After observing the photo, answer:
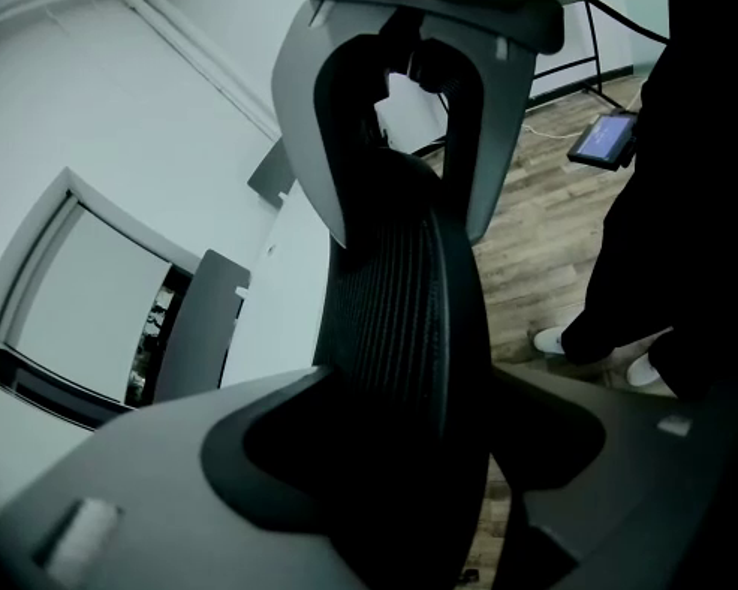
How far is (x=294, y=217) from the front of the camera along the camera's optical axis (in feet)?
3.591

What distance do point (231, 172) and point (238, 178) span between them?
0.057m

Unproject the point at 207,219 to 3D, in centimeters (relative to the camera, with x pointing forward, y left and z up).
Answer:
(101.0, 83.8, 35.3)

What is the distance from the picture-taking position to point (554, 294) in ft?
2.763

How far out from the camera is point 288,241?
3.287 ft

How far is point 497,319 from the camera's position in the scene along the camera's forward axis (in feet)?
3.282

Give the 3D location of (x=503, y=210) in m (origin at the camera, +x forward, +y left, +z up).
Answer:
(1.155, -0.818, 0.504)

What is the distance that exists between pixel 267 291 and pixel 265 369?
34.0 cm

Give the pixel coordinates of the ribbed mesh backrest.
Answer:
[398,282]

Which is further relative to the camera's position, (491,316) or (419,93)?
(419,93)

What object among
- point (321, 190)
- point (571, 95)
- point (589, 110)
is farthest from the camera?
point (571, 95)

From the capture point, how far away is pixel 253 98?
1251 millimetres

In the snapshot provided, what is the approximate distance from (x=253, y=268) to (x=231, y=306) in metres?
0.262

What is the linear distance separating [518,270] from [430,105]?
1522 millimetres

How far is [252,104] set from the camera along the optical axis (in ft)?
4.069

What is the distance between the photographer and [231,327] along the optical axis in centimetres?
98.2

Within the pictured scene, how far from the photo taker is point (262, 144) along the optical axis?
4.404 feet

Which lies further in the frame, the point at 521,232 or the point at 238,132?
the point at 238,132
